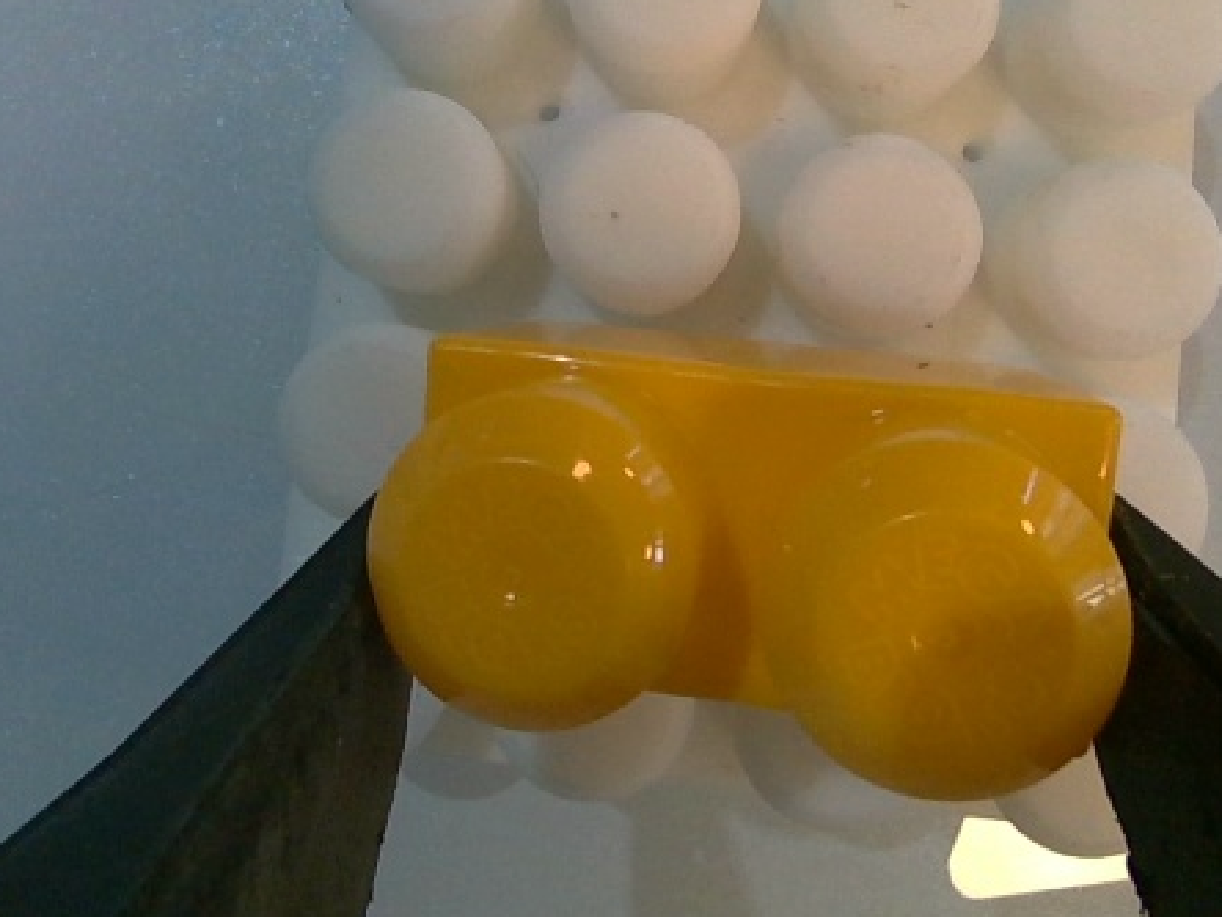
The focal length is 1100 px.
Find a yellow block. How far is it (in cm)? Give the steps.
Pixel: (857, 543)
Opposite edges: (380, 499), (1127, 606)
Size in pixels = sqrt((1127 - 380)^2 + (606 - 499)^2) = 755 px
Real size: about 5.5 cm
Distance from the camera = focal length * real size / size in pixels = 1100 * 5.5 / 755 = 8.0 cm
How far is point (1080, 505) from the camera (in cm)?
7.9
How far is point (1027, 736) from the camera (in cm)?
7.5
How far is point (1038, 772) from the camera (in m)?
0.076
